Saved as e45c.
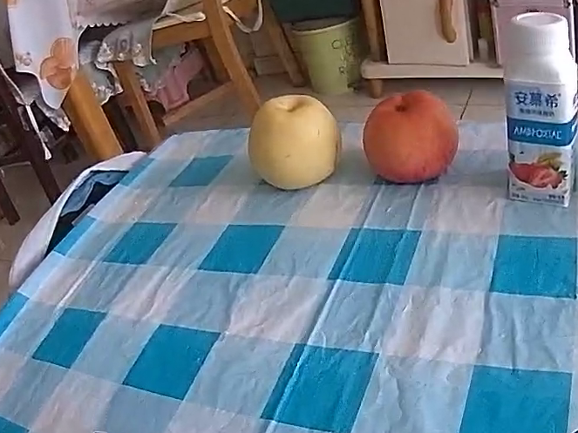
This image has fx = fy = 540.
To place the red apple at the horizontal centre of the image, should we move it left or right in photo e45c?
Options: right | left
left
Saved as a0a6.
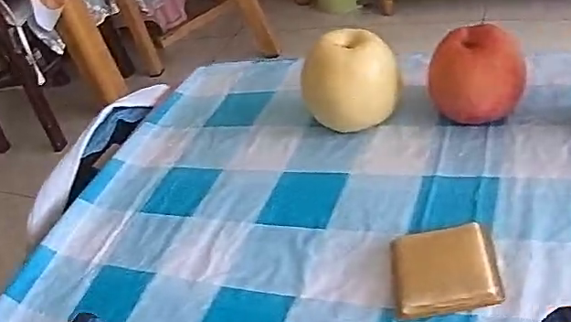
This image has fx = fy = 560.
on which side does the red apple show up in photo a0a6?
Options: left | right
right
